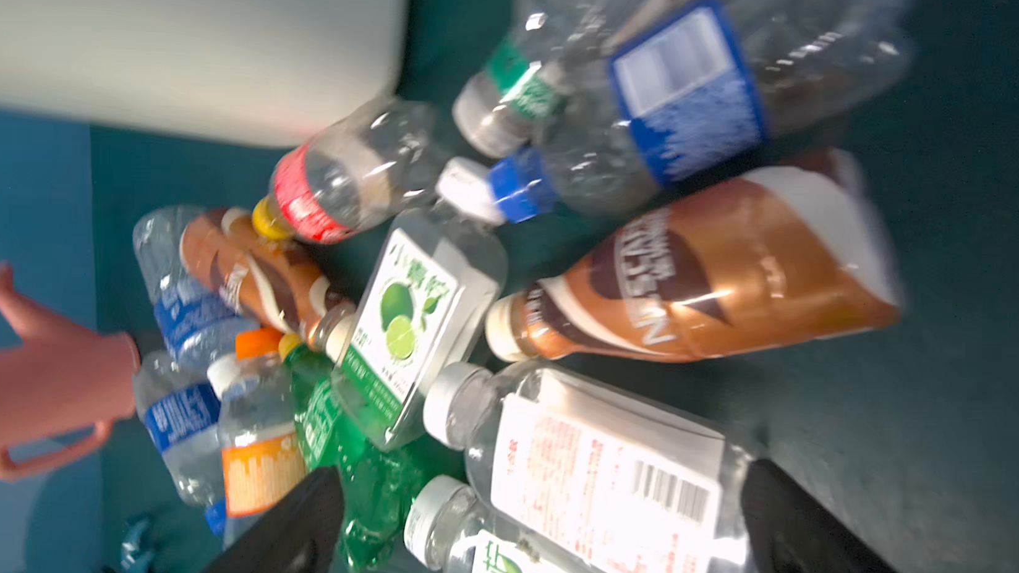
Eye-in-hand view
Operator: To put the blue-capped bottle @ (788,44) at the image centre by turning the camera, should the camera turn right or left?
Robot: Right.
Operator: If you crop this photo from the bottom edge upward, is the blue-capped bottle @ (788,44) the last of the two to be cut away, compared with the brown bottle @ (755,266)?
Robot: Yes.
Operator: Is the pixel column number of the brown bottle @ (755,266) higher than that of the image's centre column?
Robot: Yes.
Operator: If the photo were mistakenly rotated 180 degrees and then flipped top-to-bottom, which side of centre would the brown bottle @ (755,266) be on, right or left?
Robot: Left.
